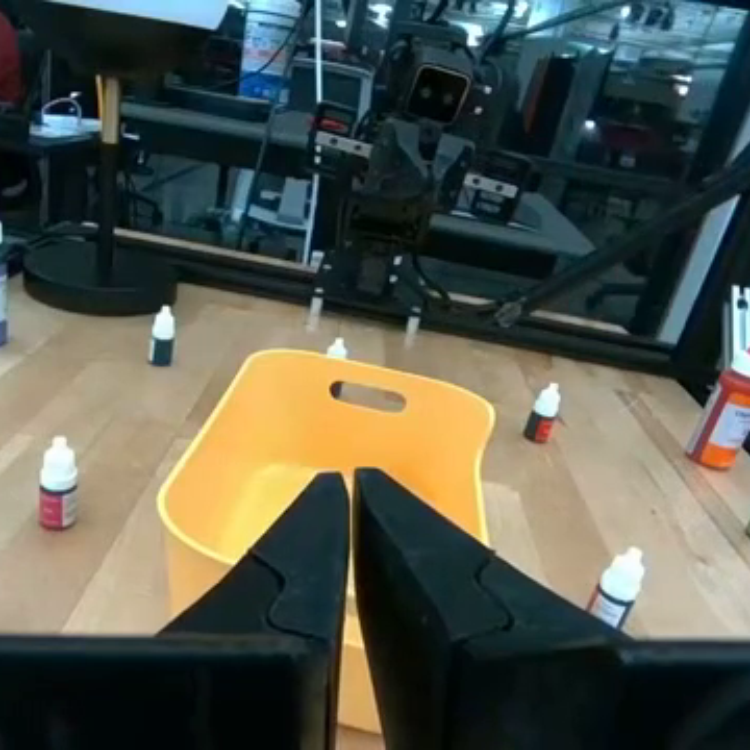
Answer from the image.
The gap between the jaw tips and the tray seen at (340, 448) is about 0.32 m.
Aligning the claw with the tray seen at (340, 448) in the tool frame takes 0.02 m to the right and 0.13 m down.
